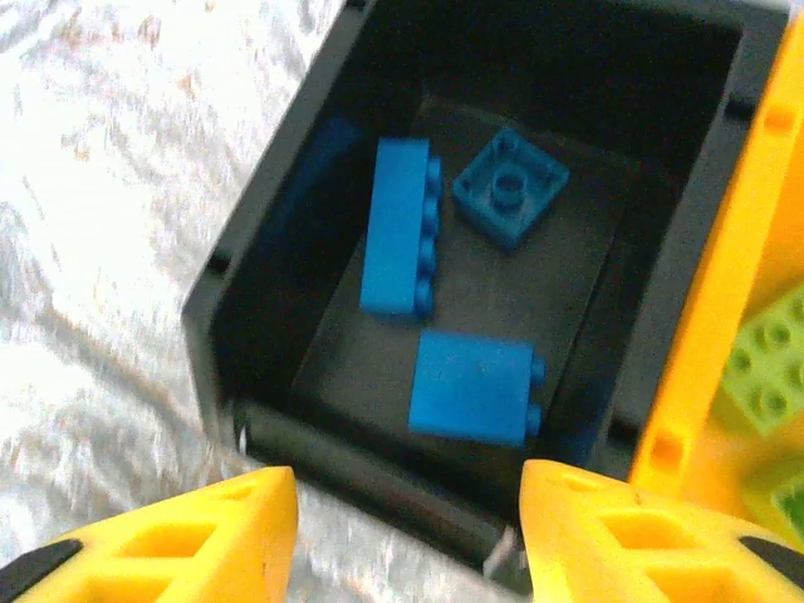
The side of the image the black bin @ <270, 214> must move toward to reach the block @ <471, 388> is the right.
In this picture, the black bin @ <270, 214> is positioned, with respect to the orange-yellow bin @ <716, 315>, to the left.
The way the black bin @ <270, 214> must go, vertically in the frame, to land at the orange-yellow bin @ <716, 315> is down.
Sliding the block @ <471, 388> over to the black bin @ <270, 214> would move it in the image in this vertical direction: up.
